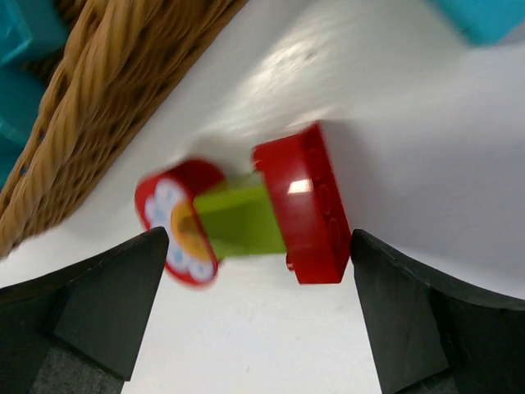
is the robot's hand on the left or right of the red brick at (308,205) in this shot?

left

The spot occupied by the red brick at (308,205) is where the green brick at (242,217) needs to end up; what move in the camera's left/right, up/down and forward/back directions gets it there?

2.6 cm right, then 0.6 cm up, then 1.8 cm back

Horizontally in the frame, is the hand to the right or left of the red flower disc at (176,222)?

right

